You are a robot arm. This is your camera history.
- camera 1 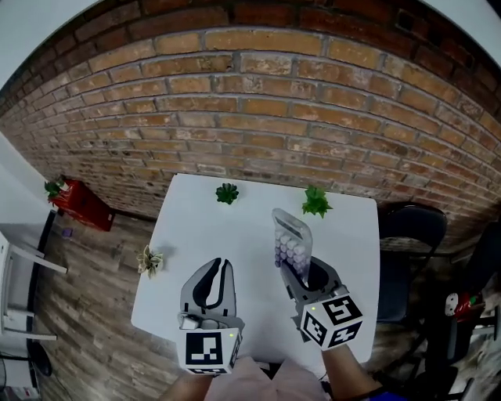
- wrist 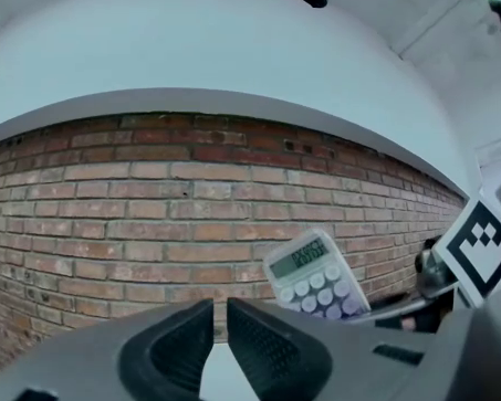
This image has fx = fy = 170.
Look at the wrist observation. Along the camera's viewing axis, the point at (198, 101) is 40 centimeters out.
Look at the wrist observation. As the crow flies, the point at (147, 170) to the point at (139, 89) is 21 centimeters.
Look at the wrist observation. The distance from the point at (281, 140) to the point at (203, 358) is 59 centimeters.
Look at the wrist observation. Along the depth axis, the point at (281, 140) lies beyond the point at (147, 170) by 15 centimeters.
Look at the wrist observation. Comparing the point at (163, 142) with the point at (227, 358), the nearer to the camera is the point at (227, 358).
